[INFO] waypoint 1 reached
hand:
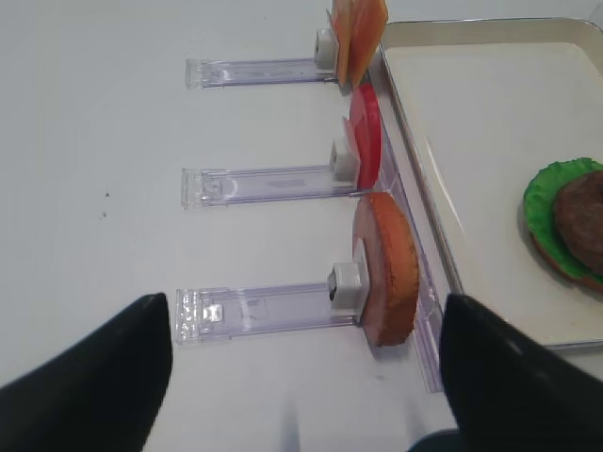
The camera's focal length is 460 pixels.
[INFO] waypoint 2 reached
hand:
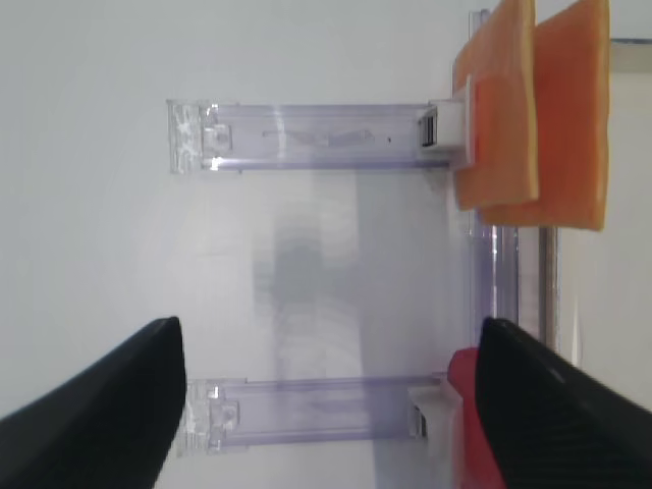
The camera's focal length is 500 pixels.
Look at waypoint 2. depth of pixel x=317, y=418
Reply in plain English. It's about 28.1 centimeters away.
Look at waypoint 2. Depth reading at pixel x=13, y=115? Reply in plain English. I'd say 26.9 centimeters.
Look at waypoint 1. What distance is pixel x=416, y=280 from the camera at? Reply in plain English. 24.9 centimeters from the camera.
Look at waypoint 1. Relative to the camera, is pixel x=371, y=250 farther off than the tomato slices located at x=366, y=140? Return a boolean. False
